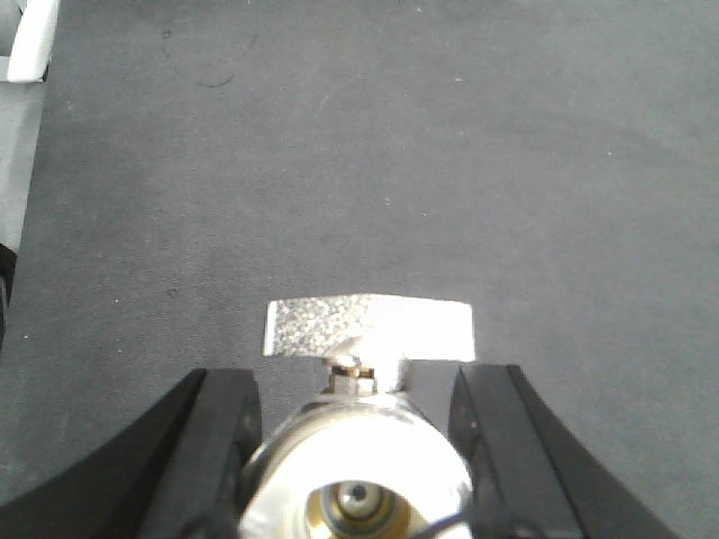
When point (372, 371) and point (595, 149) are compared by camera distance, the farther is point (595, 149).
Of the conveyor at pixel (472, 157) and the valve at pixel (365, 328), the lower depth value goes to the valve.
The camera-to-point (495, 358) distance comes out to 44.1 centimetres.
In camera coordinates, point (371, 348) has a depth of 11.5 centimetres.
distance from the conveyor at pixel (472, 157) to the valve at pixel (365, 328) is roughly 44.7 centimetres
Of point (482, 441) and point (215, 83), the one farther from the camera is point (215, 83).
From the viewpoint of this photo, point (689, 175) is 53.0 centimetres away.
